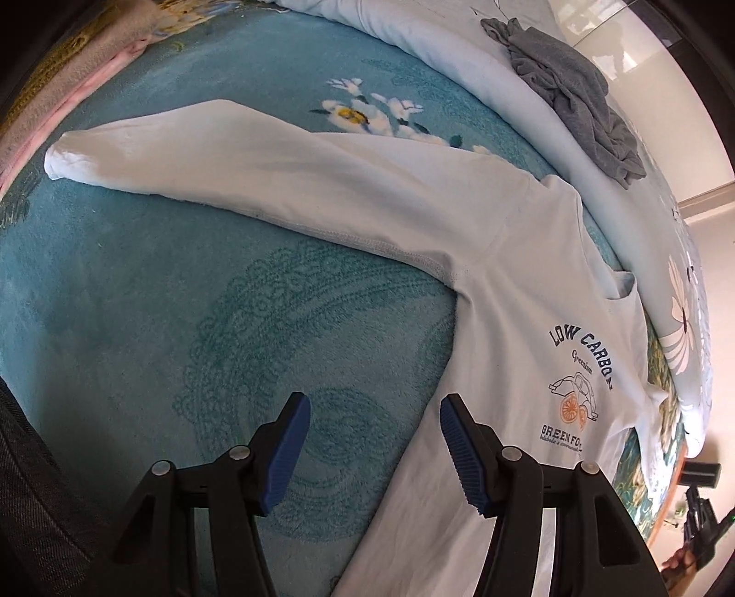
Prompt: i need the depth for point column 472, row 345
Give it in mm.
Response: 183 mm

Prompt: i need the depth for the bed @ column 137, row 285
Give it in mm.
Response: 109 mm

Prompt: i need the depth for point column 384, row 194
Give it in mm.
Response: 175 mm

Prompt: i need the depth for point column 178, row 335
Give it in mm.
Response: 117 mm

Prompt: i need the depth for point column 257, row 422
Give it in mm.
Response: 130 mm

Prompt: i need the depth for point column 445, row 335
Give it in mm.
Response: 185 mm

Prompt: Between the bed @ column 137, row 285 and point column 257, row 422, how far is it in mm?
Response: 98 mm

